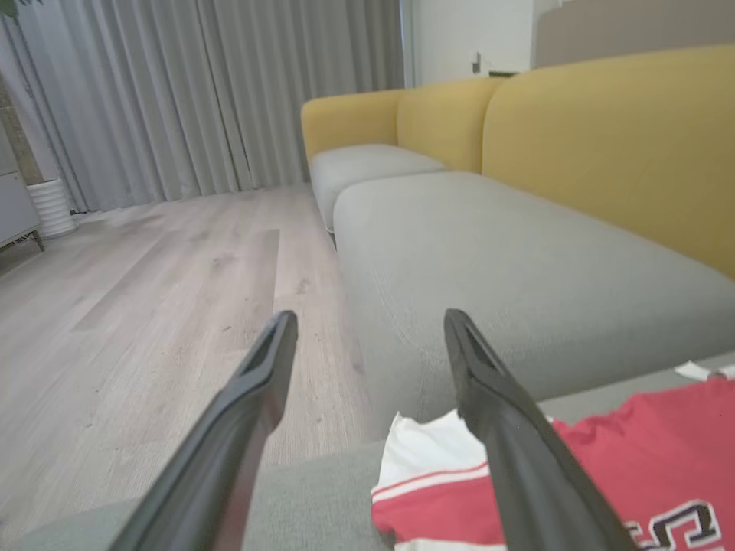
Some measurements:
**Question:** Is pixel (367, 164) nearer the camera than pixel (311, 357), or is it the reverse?
**Answer:** pixel (311, 357)

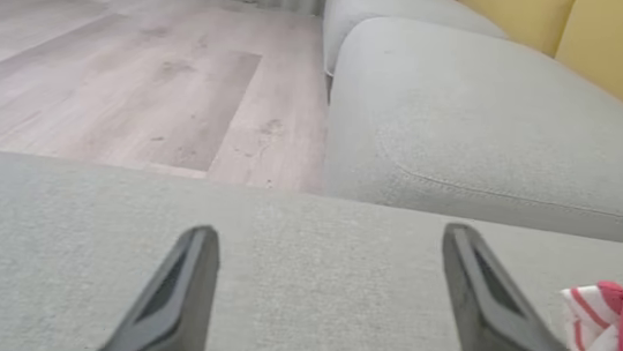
**Question:** Is pixel (438, 330) nearer the camera than pixel (275, 102), or is it the reverse?
**Answer:** pixel (438, 330)

